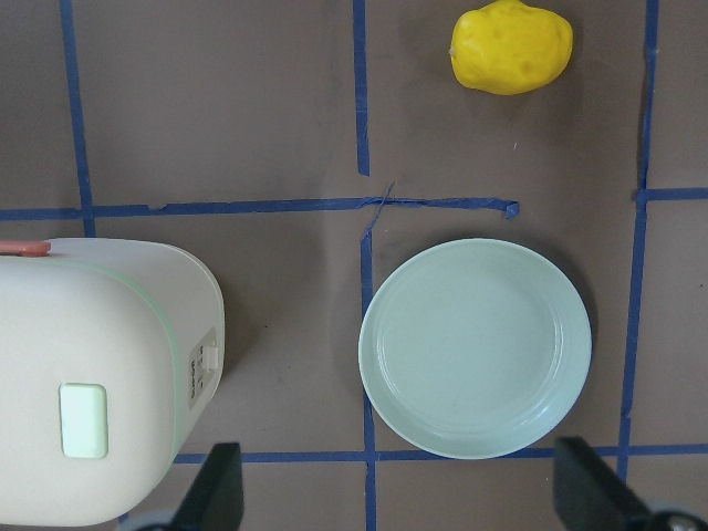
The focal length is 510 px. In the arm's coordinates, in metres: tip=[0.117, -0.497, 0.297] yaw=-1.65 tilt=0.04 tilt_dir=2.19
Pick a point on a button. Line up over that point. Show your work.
Button: pixel (82, 401)
Going straight down, the gripper lands at: (381, 295)
Error right in the picture ≈ -0.169 m
Error up in the picture ≈ -0.029 m
Picture right, in the arm's axes = (cos(yaw), sin(yaw)) = (cos(-1.65), sin(-1.65)) = (-0.079, -0.997)
Picture up, in the arm's axes = (-sin(yaw), cos(yaw)) = (0.997, -0.079)
Move = error right × picture right + error up × picture up = -0.169 × (-0.079, -0.997) + (-0.029) × (0.997, -0.079) = (-0.016, 0.171) m
Target = tip + move = (0.117, -0.497) + (-0.016, 0.171) = (0.101, -0.326) m
Distance to move = √((-0.016)² + 0.171²) = 0.172 m
Lined up already (within 0.02 m)? 0.172 ≥ 0.02, so no
